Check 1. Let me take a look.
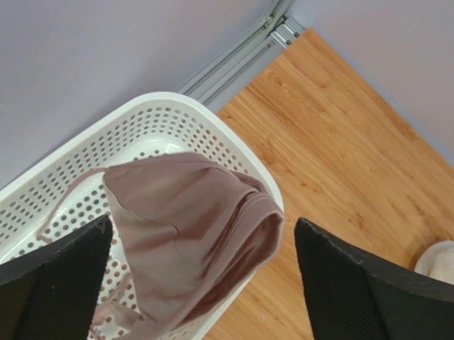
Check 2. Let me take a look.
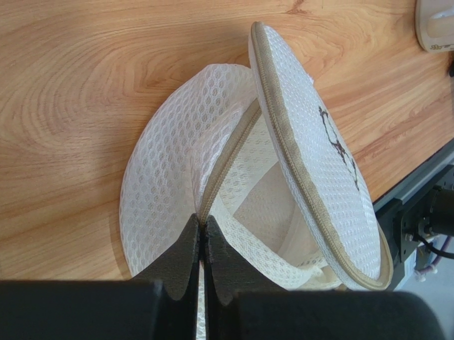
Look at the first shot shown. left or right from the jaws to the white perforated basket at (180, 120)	left
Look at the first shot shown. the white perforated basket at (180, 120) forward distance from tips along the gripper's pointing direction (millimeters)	257
